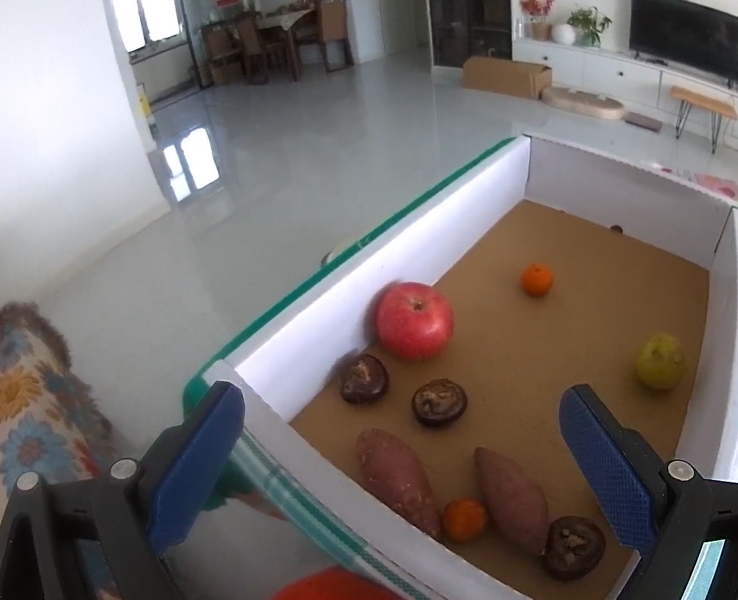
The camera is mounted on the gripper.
(1) Which is nearer to us in this shot, pixel (218,308) or pixel (122,439)?
Solution: pixel (122,439)
(2) Could you estimate how far pixel (229,318) is from the camera? Answer in feet. Leave out the unit.
Solution: 4.1
(3) distance from camera to pixel (334,306)? Answer in feet. Leave out the unit.
Solution: 1.0
(4) Of pixel (389,551) and pixel (328,11), which sits deeper in the scene?
Solution: pixel (328,11)
(5) How far away from the viewer does pixel (385,1) sit? Answer in feet. Leave out the unit.
Solution: 11.4
(6) Estimate the true distance between pixel (328,11) and pixel (385,1). Answer in feet. Leave out the unit.
Solution: 2.5
